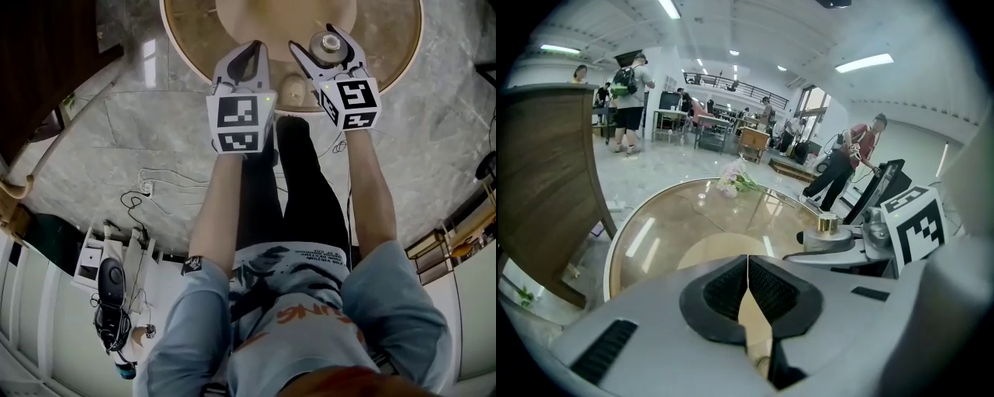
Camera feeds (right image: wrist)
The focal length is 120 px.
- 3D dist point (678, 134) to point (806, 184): 3.3m
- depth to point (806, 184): 2.7m
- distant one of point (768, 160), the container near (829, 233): Point (768, 160)
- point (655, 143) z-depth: 2.2m
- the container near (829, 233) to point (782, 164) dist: 3.1m
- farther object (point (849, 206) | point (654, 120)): Point (849, 206)
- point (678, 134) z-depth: 2.4m
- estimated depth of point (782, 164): 3.0m
